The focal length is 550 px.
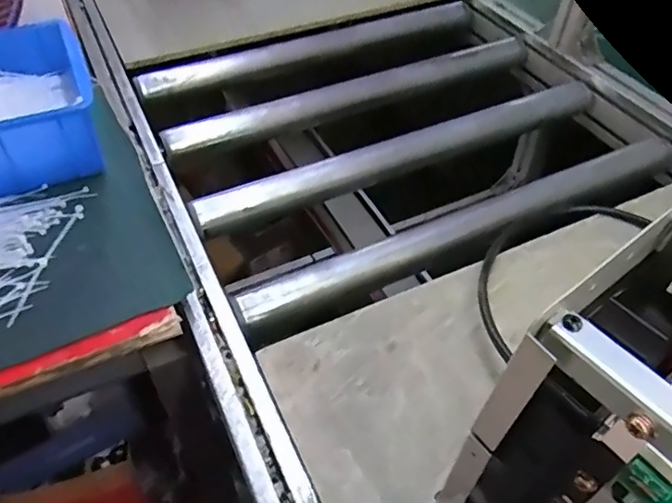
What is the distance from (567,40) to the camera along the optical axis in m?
0.81

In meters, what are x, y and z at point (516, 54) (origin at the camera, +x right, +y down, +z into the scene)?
(0.287, -0.313, 0.876)

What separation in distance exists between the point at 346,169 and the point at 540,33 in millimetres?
425

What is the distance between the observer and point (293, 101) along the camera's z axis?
759mm

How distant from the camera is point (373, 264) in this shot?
0.58 metres

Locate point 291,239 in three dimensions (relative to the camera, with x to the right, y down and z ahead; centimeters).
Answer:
(-9.3, -2.4, 114.3)

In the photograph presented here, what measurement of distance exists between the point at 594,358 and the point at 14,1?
0.72m

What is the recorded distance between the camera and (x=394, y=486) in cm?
40.3

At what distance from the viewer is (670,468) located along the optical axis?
0.22 metres

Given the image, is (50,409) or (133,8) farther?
(133,8)

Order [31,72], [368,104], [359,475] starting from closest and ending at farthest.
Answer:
[359,475]
[31,72]
[368,104]

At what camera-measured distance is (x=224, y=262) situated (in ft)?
3.65

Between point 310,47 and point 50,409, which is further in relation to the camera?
point 310,47

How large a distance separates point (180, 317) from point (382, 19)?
2.174ft

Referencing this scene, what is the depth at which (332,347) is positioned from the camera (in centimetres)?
48.4

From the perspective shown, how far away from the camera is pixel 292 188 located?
26.08 inches

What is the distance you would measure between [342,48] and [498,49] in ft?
0.80

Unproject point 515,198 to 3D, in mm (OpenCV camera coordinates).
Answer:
(210, -62, 648)

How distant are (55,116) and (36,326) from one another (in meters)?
0.20

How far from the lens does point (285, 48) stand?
87.2 centimetres

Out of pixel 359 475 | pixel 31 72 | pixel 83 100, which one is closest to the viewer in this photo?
pixel 359 475

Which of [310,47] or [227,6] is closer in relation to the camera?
[310,47]

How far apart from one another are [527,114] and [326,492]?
58.3cm
